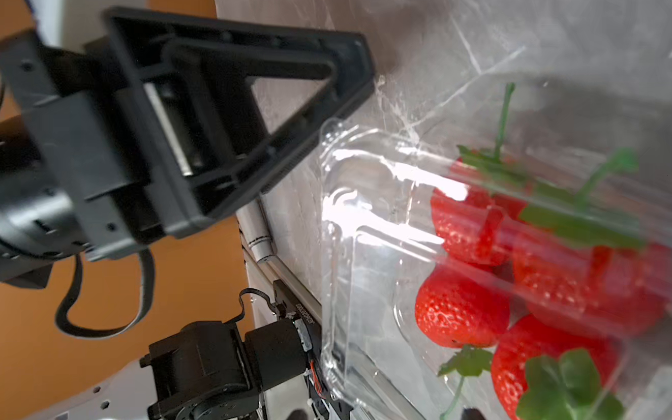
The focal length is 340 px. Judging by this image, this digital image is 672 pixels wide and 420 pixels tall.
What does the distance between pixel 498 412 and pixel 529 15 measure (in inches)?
6.42

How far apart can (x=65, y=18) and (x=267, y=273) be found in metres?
0.430

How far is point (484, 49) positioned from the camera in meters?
0.134

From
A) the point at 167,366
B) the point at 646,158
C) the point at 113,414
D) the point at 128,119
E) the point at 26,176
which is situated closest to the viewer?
the point at 646,158

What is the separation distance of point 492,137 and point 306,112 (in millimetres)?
76

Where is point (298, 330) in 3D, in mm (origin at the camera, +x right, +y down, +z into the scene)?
(-40, 126, 385)

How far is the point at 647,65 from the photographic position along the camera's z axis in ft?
0.283

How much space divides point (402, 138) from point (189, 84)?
0.109 m

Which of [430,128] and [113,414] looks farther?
[113,414]

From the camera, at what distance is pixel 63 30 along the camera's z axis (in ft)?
0.446

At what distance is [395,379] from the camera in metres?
0.241

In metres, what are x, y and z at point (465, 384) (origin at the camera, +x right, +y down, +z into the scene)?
(0.071, 0.089, 0.173)

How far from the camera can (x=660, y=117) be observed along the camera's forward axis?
8.5cm

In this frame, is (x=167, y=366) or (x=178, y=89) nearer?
(x=178, y=89)

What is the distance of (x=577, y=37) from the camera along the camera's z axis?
10.2 centimetres

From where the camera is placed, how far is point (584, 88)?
102 millimetres

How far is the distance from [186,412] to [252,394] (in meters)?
0.059

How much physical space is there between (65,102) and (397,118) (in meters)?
0.138

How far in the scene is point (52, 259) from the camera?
0.166m

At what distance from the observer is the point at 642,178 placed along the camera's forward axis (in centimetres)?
9.0

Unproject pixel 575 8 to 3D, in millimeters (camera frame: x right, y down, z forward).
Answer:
(76, -59, 101)

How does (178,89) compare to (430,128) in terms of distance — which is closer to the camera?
(178,89)

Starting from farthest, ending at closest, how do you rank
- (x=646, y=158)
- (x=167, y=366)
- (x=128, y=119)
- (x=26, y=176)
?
(x=167, y=366), (x=26, y=176), (x=128, y=119), (x=646, y=158)
